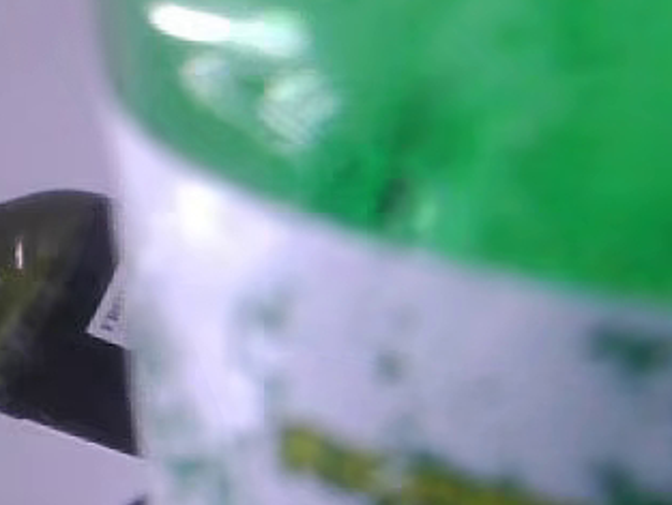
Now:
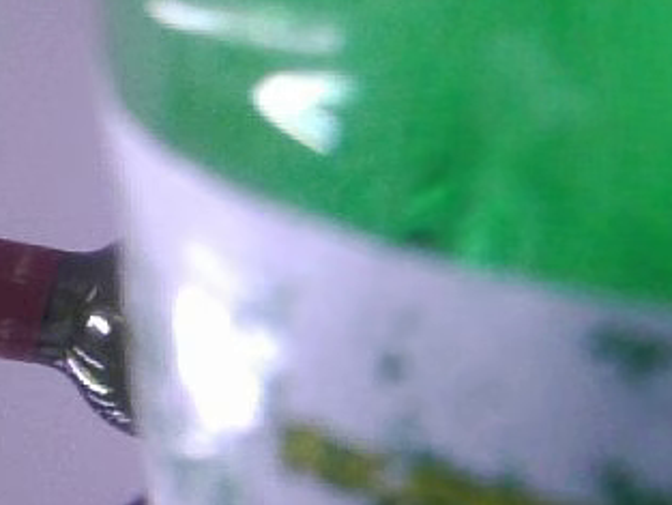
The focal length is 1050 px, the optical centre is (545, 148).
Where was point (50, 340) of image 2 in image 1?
out of view
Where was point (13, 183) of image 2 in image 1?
out of view
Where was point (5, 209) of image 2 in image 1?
out of view
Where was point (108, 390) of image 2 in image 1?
out of view
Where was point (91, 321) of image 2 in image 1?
out of view
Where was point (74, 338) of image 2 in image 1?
out of view
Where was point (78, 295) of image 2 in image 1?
out of view
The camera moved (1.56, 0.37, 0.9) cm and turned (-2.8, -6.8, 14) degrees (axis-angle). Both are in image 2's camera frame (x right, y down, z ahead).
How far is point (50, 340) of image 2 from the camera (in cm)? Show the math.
Same point in image 1: out of view, so can't triangulate
Depth ≈ 26.5 cm
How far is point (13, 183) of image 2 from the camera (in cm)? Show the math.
Same point in image 1: out of view, so can't triangulate
Depth ≈ 42.1 cm
